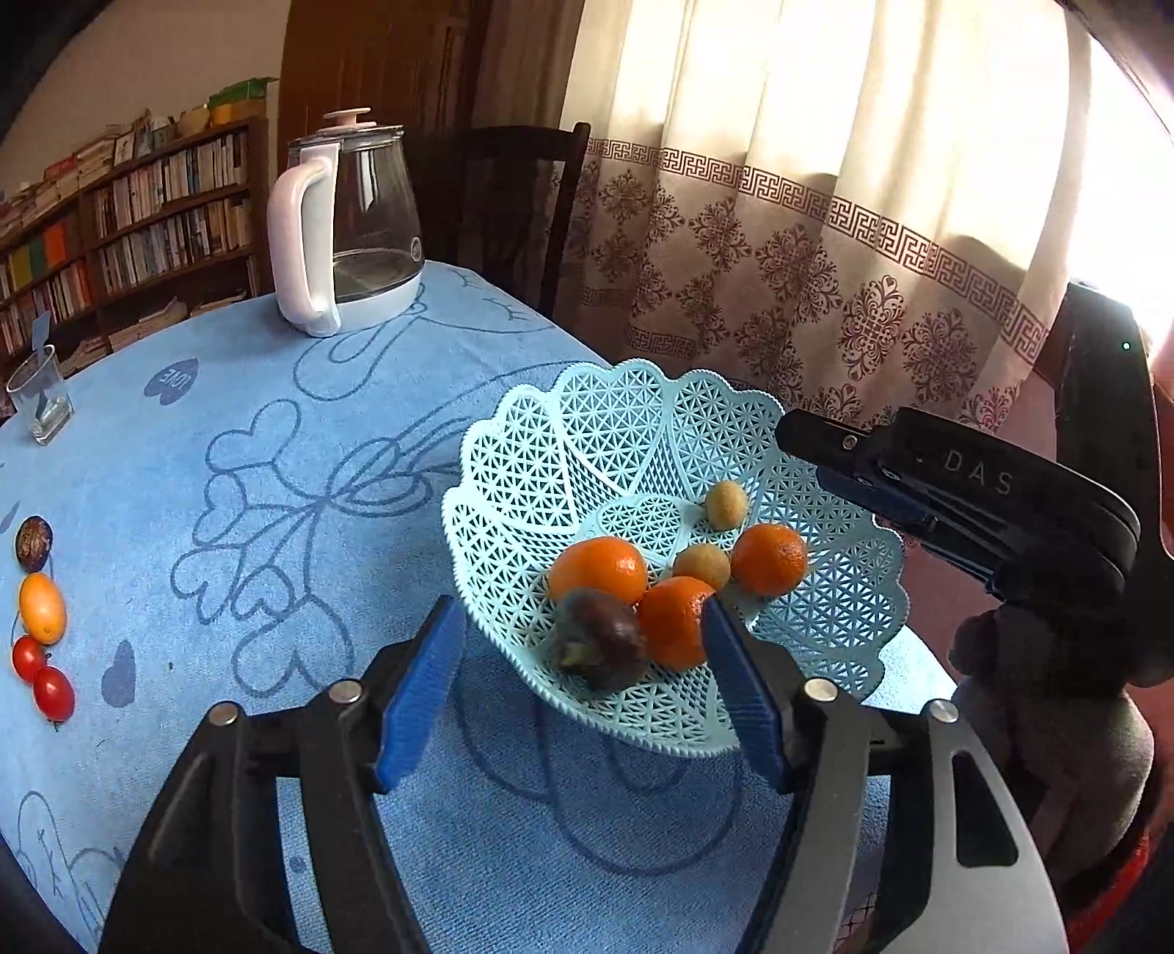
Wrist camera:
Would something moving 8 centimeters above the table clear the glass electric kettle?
No
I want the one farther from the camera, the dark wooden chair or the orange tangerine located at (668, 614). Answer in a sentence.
The dark wooden chair is more distant.
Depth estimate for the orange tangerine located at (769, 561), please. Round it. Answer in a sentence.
I'd estimate 20 centimeters.
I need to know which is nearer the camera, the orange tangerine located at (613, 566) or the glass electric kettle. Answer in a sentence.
The nearer one is the orange tangerine.
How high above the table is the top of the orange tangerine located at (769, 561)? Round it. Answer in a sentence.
It reaches 3 centimeters.
